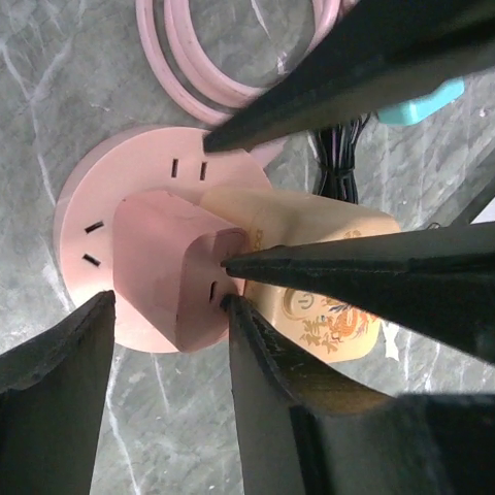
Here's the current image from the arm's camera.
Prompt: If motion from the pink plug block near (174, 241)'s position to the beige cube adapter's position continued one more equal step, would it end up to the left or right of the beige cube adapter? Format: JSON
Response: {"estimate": "right"}

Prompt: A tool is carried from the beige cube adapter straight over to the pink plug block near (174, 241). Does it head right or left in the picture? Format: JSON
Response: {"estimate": "left"}

